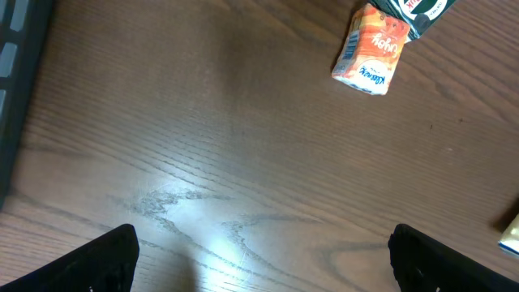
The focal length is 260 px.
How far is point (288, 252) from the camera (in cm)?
30.3
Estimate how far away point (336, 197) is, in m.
0.30
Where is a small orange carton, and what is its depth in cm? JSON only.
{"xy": [365, 68], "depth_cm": 25.1}
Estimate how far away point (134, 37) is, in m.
0.25
